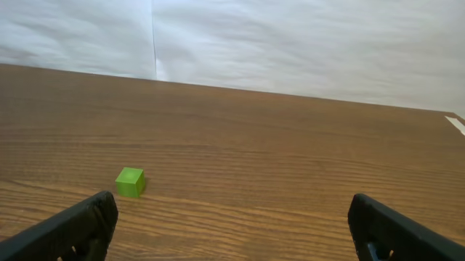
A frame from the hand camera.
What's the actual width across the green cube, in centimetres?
3.5
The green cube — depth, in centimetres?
29.4
